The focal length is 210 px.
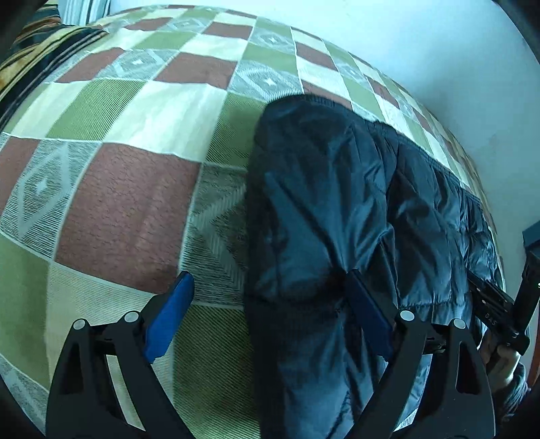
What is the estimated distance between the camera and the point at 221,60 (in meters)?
0.22

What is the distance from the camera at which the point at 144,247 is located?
11.1 centimetres

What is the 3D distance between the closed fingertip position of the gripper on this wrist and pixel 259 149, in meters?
0.08

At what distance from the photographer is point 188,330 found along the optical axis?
0.334 ft

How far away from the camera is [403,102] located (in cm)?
41.5

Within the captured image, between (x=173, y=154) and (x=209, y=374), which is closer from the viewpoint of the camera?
(x=209, y=374)

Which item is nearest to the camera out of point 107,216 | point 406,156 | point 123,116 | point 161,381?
point 161,381

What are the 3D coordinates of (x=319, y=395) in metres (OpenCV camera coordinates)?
(0.024, 0.089, 0.075)

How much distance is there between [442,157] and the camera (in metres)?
0.39

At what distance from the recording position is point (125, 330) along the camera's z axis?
0.184 ft

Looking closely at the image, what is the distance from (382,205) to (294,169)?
2.79 inches

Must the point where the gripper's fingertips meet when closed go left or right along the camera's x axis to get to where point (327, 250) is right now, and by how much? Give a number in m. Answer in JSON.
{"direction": "right", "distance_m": 0.032}

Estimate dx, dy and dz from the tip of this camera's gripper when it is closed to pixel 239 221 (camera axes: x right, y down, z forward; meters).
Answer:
(-0.021, -0.034, 0.012)

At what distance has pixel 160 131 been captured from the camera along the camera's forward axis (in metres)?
0.14

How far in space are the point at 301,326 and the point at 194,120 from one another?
177 mm

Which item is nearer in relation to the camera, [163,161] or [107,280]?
[107,280]

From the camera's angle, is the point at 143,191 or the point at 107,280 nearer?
the point at 107,280

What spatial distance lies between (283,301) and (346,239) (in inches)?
2.00

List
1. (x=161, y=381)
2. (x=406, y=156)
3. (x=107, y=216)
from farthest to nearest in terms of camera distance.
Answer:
(x=406, y=156) → (x=107, y=216) → (x=161, y=381)

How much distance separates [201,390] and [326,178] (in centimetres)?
15.1

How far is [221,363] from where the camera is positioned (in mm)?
100

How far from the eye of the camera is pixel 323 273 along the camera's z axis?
0.11 metres

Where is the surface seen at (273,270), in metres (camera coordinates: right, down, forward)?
(0.002, 0.026, 0.105)

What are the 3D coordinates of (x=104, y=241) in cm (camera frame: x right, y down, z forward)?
(-10.5, 1.4, 10.0)

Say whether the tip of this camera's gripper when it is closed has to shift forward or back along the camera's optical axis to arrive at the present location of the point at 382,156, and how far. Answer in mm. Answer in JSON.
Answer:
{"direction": "forward", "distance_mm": 25}

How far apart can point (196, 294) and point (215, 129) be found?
0.14m

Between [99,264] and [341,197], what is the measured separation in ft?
0.52
